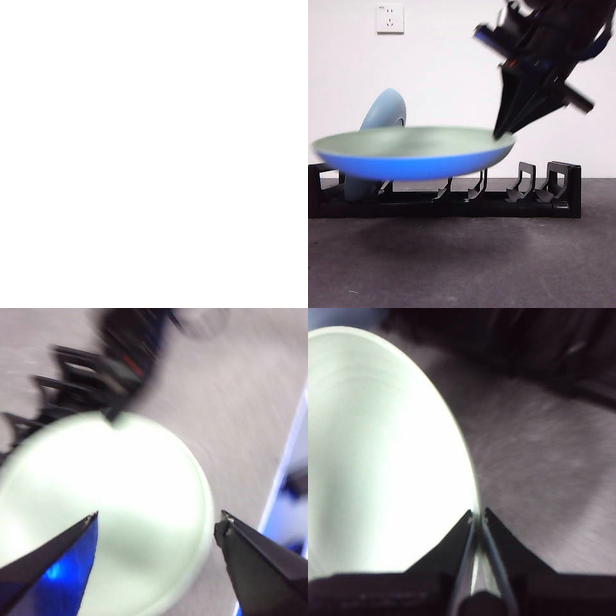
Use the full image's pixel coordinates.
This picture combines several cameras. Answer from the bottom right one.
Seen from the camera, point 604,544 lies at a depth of twenty-one centimetres.
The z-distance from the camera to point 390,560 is nineteen centimetres.
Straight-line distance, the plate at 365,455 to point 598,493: seventeen centimetres.
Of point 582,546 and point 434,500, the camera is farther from point 582,546.
